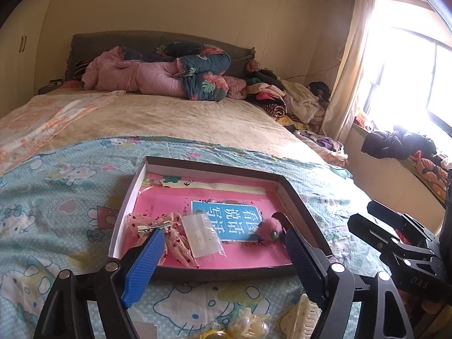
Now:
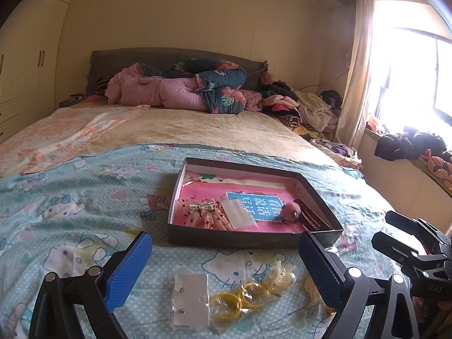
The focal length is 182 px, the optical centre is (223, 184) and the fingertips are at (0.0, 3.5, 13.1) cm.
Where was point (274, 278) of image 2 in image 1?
[242, 330]
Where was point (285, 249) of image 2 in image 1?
[260, 280]
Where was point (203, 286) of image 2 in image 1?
[153, 338]
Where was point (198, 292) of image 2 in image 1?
out of view
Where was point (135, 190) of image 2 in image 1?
[84, 199]
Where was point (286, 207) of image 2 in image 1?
[264, 225]
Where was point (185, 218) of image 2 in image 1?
[135, 242]
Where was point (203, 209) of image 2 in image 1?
[156, 231]
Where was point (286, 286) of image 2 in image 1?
[256, 338]
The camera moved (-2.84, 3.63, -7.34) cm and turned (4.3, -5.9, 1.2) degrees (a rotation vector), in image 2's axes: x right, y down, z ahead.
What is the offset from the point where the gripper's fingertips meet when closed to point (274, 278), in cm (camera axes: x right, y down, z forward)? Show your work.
In image 1: (242, 330)
Lens distortion: too large to triangulate
Estimated depth ≈ 19.1 cm
Right of the camera ≈ 6.2 cm
Down from the camera ≈ 11.3 cm
From the fingertips = (right, down, depth) − fingertips = (6.2, 11.3, 19.1) − (0.0, 3.5, 13.1) = (6.2, 7.8, 6.0) cm
If I closed now, would that point be between the fingertips? no
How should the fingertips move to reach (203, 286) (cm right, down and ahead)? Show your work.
In image 1: (153, 338)
Lens distortion: too large to triangulate
Estimated depth ≈ 18.0 cm
Right of the camera ≈ -2.2 cm
Down from the camera ≈ 11.5 cm
From the fingertips = (right, down, depth) − fingertips = (-2.2, 11.5, 18.0) − (0.0, 3.5, 13.1) = (-2.2, 8.0, 4.9) cm
If I closed now, would that point be between the fingertips? no
